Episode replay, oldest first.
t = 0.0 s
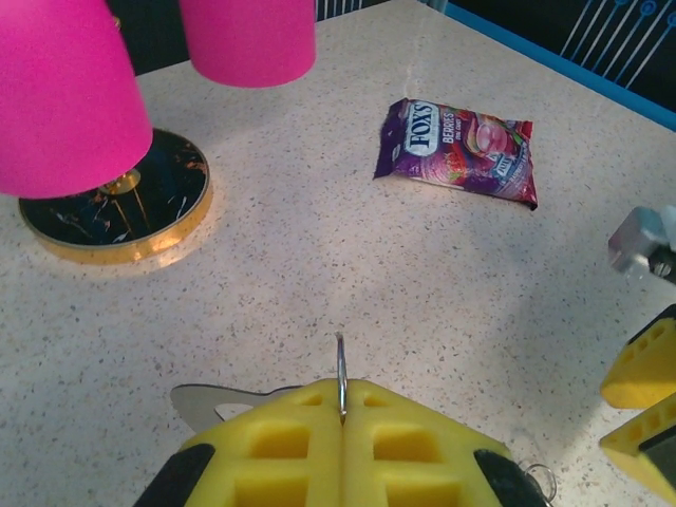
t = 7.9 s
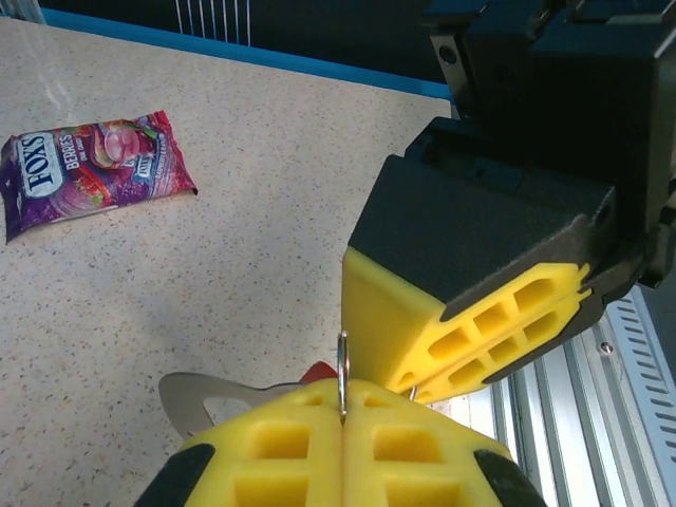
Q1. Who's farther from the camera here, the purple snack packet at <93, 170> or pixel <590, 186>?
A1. The purple snack packet at <93, 170>

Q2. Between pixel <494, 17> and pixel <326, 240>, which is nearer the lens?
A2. Pixel <494, 17>

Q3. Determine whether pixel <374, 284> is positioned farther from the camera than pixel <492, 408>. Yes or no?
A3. No

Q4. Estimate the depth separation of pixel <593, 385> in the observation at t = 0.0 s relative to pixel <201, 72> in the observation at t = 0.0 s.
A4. ~5.1 centimetres

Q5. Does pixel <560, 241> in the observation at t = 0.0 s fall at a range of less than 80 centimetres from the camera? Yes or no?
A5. Yes

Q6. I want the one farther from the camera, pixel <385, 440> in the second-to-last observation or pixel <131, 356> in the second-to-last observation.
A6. Pixel <131, 356> in the second-to-last observation

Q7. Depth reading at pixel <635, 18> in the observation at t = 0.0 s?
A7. ~55.3 centimetres

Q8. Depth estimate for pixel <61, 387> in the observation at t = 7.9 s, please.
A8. ~27.8 centimetres

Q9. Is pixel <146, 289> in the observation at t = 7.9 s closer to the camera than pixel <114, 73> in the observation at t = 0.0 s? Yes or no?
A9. No

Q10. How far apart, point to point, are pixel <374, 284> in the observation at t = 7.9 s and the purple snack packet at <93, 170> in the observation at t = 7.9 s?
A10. ~36.7 centimetres

